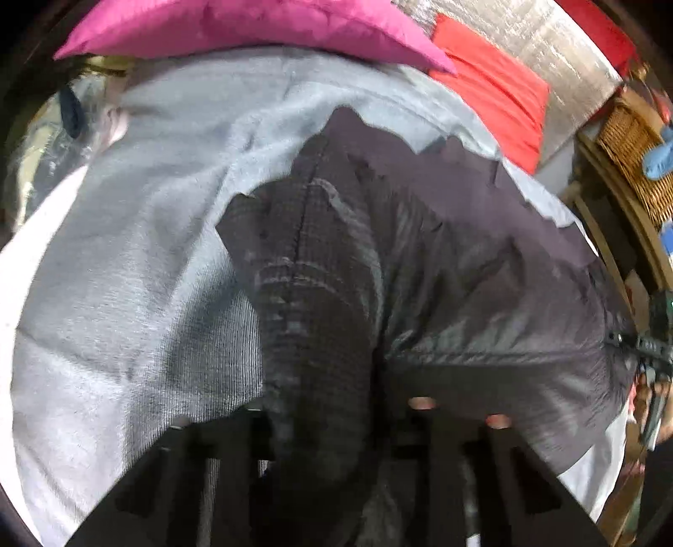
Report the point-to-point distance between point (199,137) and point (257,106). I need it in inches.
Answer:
2.3
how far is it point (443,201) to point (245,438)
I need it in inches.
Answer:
9.4
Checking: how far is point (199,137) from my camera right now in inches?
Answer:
6.9
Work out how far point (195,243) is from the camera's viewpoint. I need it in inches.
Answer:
5.5
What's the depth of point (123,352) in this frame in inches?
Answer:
3.9
